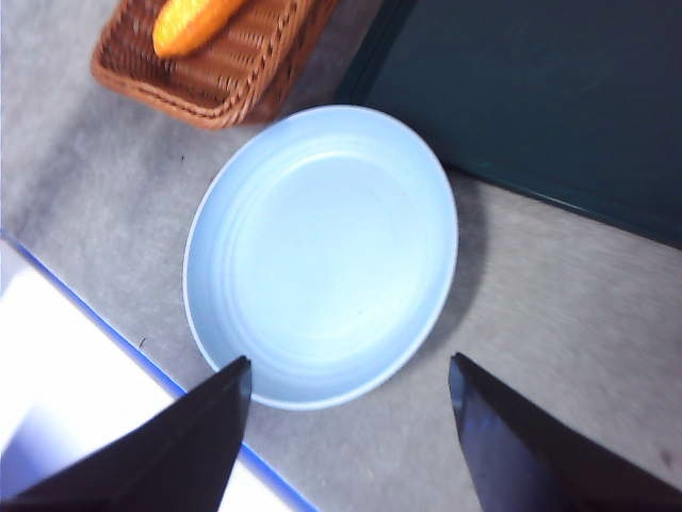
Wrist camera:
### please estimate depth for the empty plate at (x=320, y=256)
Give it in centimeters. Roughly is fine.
Its depth is about 33 cm.

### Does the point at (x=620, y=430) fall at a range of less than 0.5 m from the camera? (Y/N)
Y

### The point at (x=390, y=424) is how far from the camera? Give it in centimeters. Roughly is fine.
Roughly 28 cm from the viewpoint.

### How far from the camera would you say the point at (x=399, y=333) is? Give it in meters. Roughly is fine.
0.28 m.

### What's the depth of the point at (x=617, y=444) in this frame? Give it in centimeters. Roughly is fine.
That's 23 cm.

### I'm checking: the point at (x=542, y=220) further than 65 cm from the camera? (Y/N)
N

